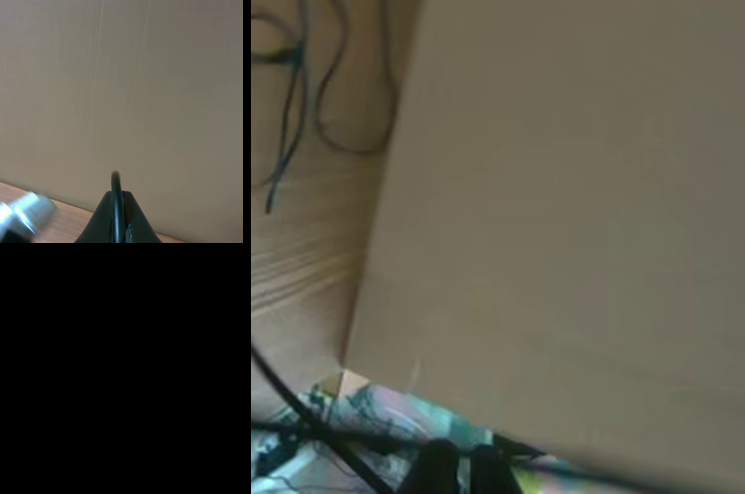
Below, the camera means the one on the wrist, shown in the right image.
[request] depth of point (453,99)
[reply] 81.8 centimetres
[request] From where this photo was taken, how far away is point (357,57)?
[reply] 72.4 centimetres
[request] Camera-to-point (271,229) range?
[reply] 68.2 centimetres
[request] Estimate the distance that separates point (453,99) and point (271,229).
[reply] 26.9 centimetres
